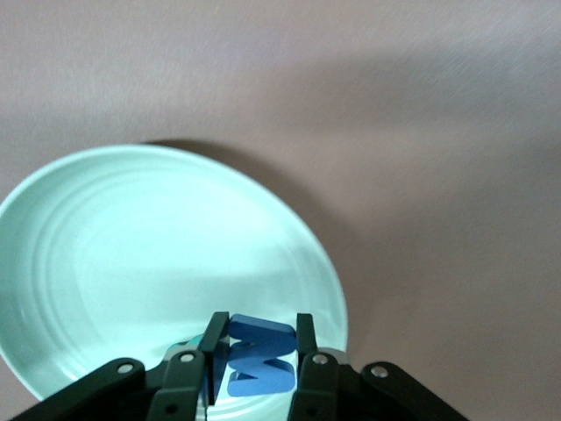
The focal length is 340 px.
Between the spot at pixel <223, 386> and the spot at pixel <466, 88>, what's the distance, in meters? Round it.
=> It comes to 0.22 m.
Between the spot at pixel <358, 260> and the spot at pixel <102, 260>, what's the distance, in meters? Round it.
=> It comes to 0.15 m.
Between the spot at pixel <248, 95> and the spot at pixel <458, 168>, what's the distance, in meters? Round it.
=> It comes to 0.11 m.
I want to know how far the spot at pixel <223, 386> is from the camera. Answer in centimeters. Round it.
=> Roughly 22 cm.
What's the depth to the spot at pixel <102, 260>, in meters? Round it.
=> Maybe 0.20 m.
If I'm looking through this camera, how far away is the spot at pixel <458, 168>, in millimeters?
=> 176 mm or so.
